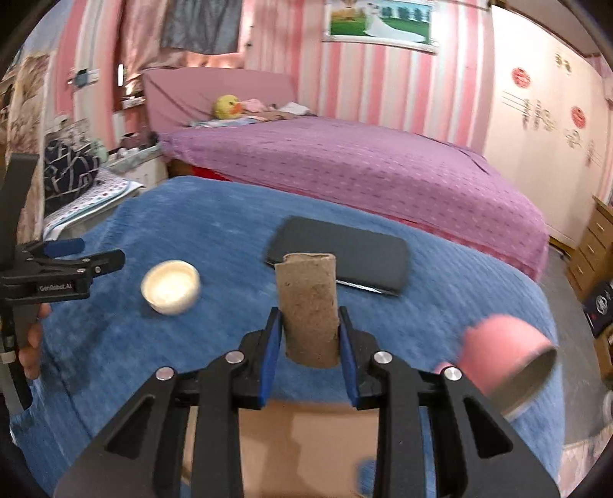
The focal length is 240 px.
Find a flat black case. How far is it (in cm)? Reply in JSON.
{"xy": [345, 261], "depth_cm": 24.4}
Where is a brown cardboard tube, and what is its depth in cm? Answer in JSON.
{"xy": [308, 306], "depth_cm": 10.4}
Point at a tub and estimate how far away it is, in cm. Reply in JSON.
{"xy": [170, 287], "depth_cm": 20.5}
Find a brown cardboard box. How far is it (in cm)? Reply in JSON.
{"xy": [306, 444], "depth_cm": 11.4}
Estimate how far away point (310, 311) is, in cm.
10.4
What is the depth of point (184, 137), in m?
1.129
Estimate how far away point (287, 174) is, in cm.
92.9
